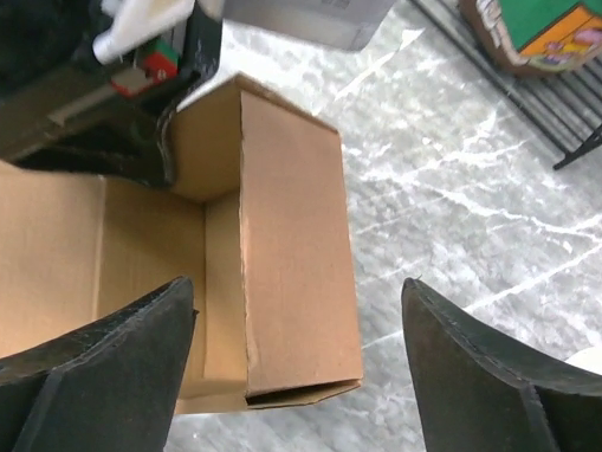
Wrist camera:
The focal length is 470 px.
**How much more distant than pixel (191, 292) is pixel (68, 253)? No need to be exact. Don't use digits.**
seven centimetres

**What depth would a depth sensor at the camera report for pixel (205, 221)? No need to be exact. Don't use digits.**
twenty-seven centimetres

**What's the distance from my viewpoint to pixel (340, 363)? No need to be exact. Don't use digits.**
seventeen centimetres

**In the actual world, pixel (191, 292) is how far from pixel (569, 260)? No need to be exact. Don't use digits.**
thirty centimetres

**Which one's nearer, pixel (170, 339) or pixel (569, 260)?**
pixel (170, 339)

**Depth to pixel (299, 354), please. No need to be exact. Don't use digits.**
sixteen centimetres

